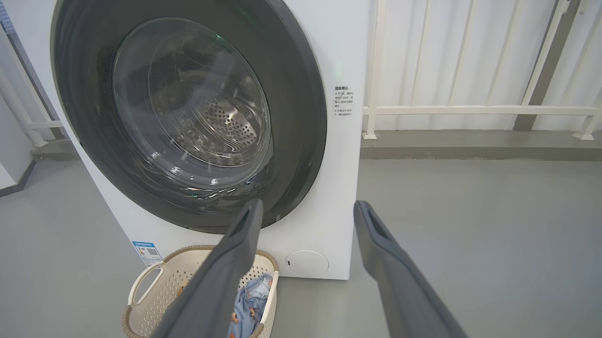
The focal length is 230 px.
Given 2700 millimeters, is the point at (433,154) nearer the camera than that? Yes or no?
yes
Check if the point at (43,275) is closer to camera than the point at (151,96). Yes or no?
no
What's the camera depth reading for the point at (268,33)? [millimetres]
291
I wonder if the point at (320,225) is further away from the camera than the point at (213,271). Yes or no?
yes
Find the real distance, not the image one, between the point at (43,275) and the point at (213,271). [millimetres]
994
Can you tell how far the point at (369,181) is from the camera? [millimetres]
1005
